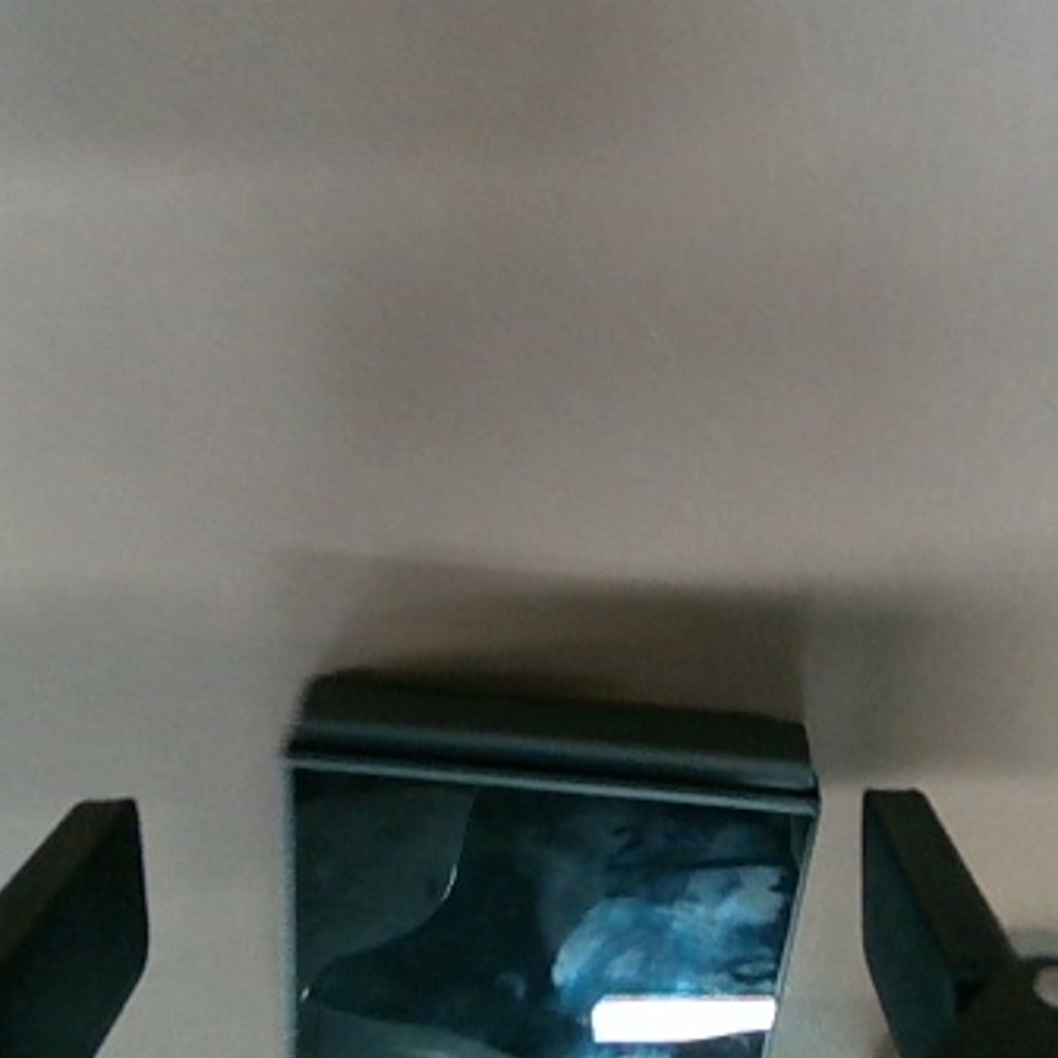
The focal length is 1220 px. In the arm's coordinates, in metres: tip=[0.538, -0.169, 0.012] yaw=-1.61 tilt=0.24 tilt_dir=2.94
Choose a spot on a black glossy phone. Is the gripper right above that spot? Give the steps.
Black glossy phone: pixel (543, 924)
Where the gripper would land: (504, 816)
Gap right in the image ≈ 0.005 m
Gap up in the image ≈ -0.014 m
Image right, in the arm's axes = (cos(yaw), sin(yaw)) = (cos(-1.61), sin(-1.61)) = (-0.039, -0.999)
Image up, in the arm's axes = (-sin(yaw), cos(yaw)) = (0.999, -0.039)
Move = gap right × image right + gap up × image up = 0.005 × (-0.039, -0.999) + (-0.014) × (0.999, -0.039) = (-0.014, -0.004) m
Target = tip + move = (0.538, -0.169) + (-0.014, -0.004) = (0.524, -0.173) m
Distance to move = √((-0.014)² + (-0.004)²) = 0.015 m
Lined up (within 0.02 m)? 0.015 < 0.02, so yes
